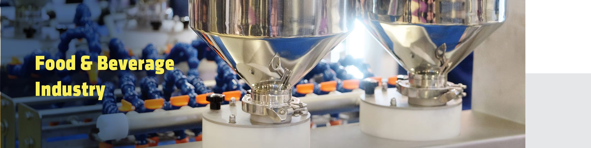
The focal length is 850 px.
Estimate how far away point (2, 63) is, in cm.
172.6
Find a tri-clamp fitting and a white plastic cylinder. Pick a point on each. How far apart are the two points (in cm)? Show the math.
Tri-clamp fitting: pixel (429, 89), depth ~ 123.0 cm
White plastic cylinder: pixel (410, 122), depth ~ 123.4 cm
Gap across the image ~ 5.5 cm
Depth gap = 123.4 - 123.0 = 0.4 cm
Distance = sqrt(gap across the image**2 + depth gap**2) = sqrt(5.5**2 + 0.4**2) = 5.5 cm
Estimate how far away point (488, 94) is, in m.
1.40
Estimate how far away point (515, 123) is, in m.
1.35
